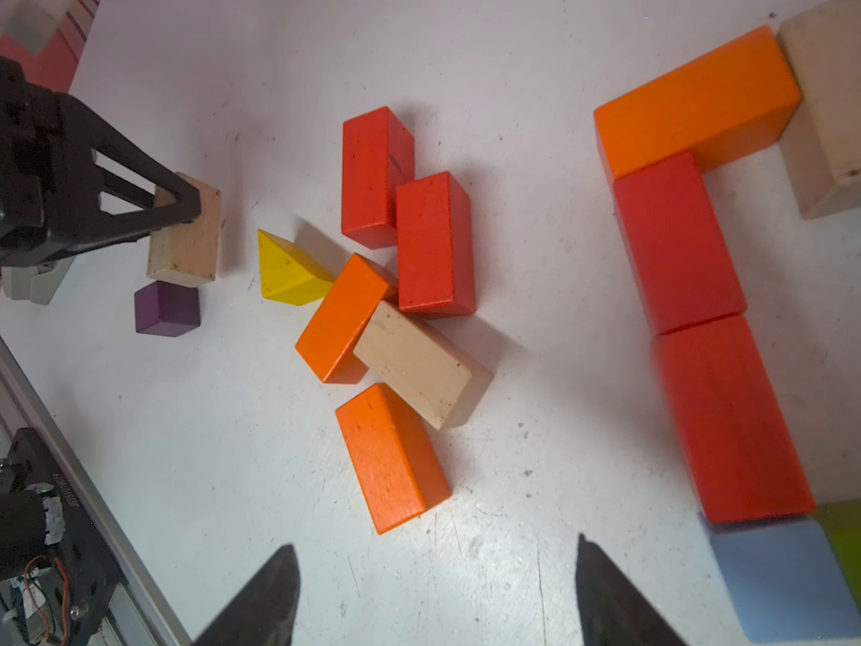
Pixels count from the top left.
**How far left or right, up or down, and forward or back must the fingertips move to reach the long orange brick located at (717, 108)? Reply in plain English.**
Relative to the jaws and in their own frame, the long orange brick located at (717, 108) is 9.8 cm right, 9.2 cm up and 10.2 cm forward.

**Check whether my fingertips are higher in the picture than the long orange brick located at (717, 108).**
No.

